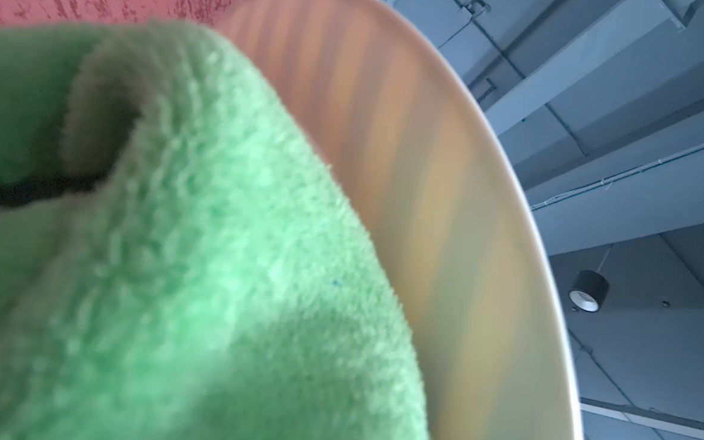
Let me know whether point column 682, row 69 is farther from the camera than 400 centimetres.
No.
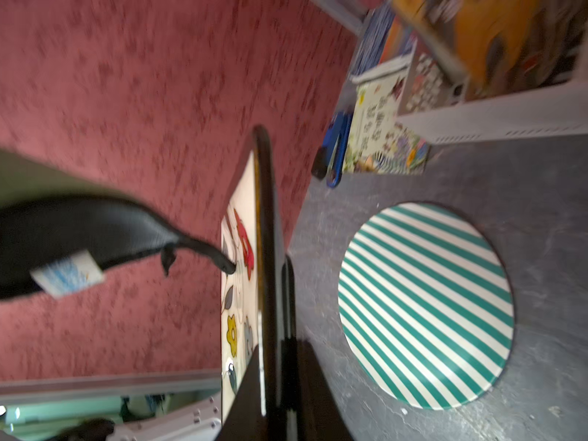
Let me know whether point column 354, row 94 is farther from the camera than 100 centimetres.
No.
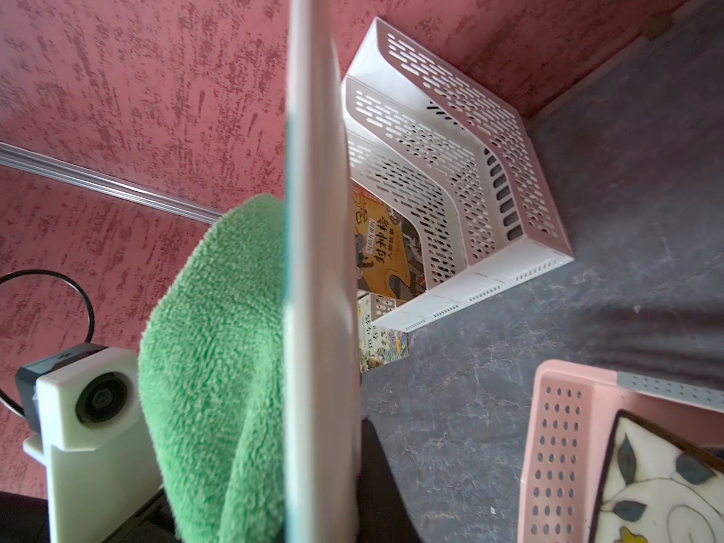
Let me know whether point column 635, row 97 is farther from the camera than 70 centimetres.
No.
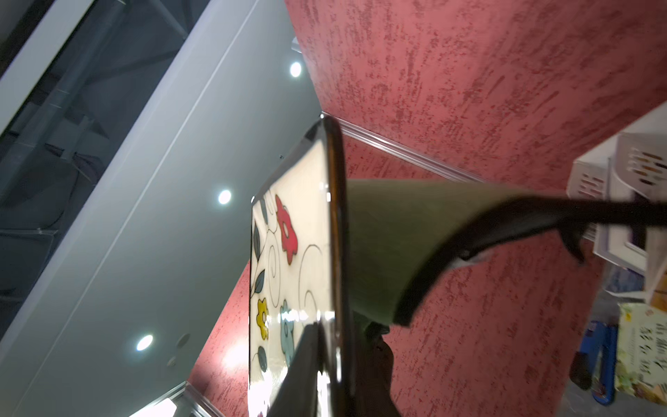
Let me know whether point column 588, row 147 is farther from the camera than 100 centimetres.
No.
